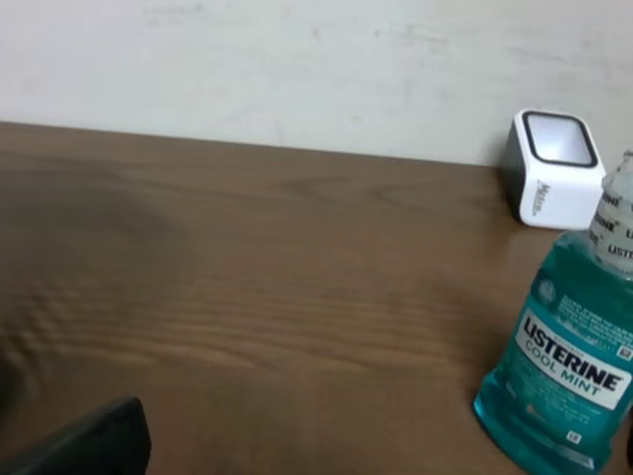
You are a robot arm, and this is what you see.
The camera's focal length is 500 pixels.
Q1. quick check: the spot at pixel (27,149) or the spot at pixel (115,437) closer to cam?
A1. spot at pixel (115,437)

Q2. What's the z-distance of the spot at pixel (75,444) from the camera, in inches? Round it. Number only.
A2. 3

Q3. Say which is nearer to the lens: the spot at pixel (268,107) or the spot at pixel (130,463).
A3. spot at pixel (130,463)

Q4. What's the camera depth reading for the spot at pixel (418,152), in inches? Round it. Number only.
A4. 24

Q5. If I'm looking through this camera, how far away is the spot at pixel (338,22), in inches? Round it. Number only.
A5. 21

